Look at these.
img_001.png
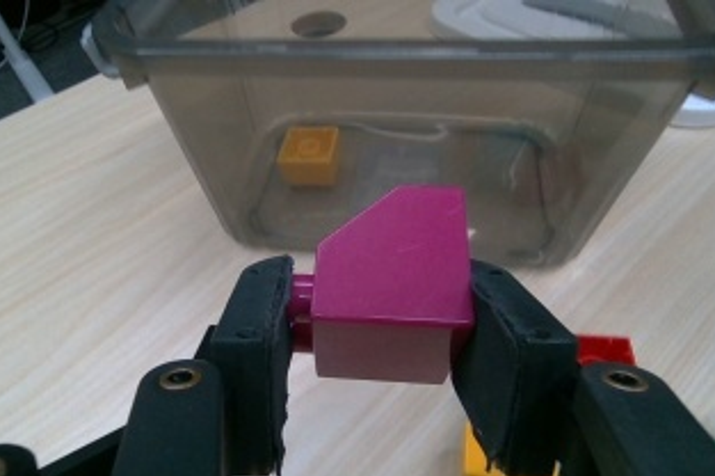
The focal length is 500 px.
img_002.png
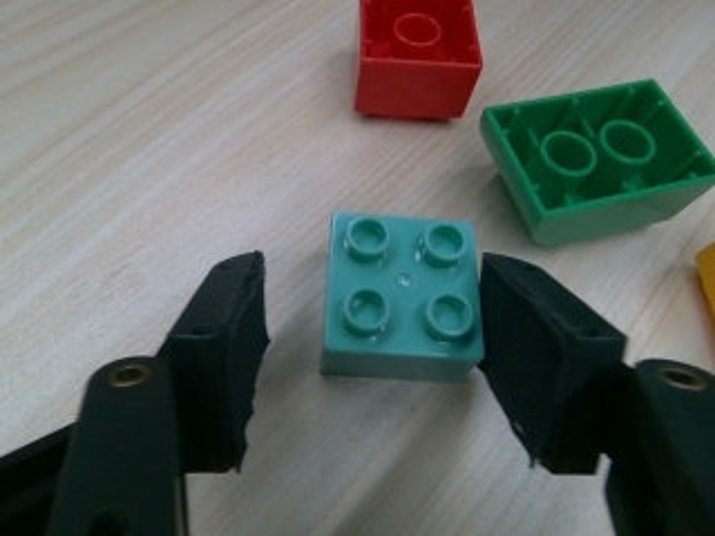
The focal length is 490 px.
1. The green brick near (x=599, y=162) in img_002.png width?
Roughly 4.8cm.
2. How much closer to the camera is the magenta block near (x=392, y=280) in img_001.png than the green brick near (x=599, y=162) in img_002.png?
2.7cm.
